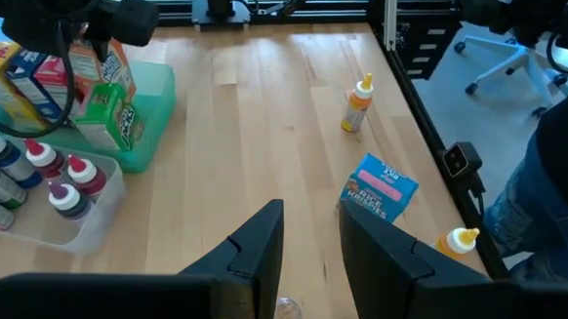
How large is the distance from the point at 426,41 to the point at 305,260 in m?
0.680

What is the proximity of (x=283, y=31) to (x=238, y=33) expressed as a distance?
10.3 centimetres

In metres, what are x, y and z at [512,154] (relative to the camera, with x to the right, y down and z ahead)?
(1.195, -0.026, 1.645)

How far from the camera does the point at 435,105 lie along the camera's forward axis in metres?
1.797

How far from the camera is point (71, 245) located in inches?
14.57

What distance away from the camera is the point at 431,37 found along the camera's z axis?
2.662 feet

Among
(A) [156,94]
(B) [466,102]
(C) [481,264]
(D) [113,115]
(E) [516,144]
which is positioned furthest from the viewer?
(B) [466,102]

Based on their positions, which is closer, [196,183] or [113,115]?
[113,115]

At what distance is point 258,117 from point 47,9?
33.4 centimetres

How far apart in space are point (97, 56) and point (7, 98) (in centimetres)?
15.5

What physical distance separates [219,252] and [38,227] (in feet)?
1.624

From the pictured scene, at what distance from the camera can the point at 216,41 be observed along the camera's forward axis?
0.682m

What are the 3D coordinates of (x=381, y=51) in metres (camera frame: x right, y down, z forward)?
(0.218, -0.244, 0.709)

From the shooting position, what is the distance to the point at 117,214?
45.2 centimetres

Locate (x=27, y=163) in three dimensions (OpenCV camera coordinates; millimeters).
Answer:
(-362, 5, 437)

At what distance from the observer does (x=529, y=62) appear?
186.4 cm

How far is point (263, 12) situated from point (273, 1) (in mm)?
60

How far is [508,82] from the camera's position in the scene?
1965 millimetres

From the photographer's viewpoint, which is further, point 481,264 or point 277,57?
point 277,57

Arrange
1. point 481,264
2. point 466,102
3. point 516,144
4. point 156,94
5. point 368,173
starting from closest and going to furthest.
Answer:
point 368,173 → point 481,264 → point 156,94 → point 516,144 → point 466,102

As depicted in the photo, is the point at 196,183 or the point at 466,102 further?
the point at 466,102

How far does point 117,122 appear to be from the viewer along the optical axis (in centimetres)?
43.3

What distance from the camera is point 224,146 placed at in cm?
53.2
